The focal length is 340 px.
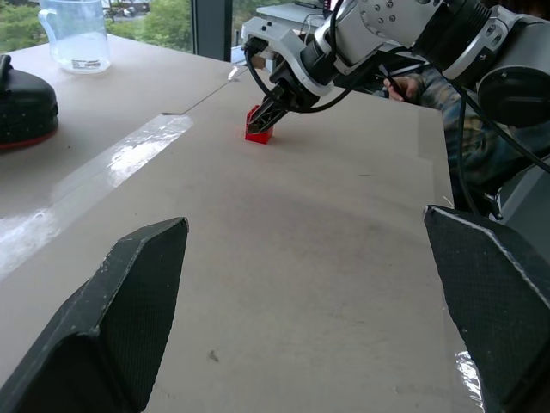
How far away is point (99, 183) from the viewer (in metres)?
0.347

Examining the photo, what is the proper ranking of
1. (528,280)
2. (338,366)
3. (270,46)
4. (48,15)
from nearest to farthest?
(528,280)
(338,366)
(270,46)
(48,15)

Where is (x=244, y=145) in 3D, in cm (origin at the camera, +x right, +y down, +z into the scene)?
(-3.9, -7.9, 43.7)

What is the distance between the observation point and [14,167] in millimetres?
353

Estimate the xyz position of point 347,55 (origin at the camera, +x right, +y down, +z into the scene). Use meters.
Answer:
(0.073, -0.152, 0.338)

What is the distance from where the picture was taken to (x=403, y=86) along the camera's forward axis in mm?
950

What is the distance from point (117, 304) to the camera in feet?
0.202

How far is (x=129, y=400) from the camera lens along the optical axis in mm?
64

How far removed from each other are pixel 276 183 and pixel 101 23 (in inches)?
17.28

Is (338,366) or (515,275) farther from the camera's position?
(338,366)

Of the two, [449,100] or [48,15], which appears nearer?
[48,15]

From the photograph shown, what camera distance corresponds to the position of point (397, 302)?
267 millimetres

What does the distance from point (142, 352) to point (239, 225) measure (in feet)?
0.821

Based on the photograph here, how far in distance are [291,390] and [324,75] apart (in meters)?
0.297

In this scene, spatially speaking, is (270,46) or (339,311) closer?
(339,311)

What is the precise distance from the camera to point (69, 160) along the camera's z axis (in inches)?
14.65

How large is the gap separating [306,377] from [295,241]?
0.123m

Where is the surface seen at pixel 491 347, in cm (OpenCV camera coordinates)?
(4.5, 2.9, 6.9)

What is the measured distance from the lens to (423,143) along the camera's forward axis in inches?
19.77

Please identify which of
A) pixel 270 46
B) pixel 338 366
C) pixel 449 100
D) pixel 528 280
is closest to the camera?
pixel 528 280

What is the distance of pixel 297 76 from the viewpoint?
361 mm

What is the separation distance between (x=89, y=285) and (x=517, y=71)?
331 mm

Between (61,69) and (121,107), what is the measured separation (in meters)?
0.189
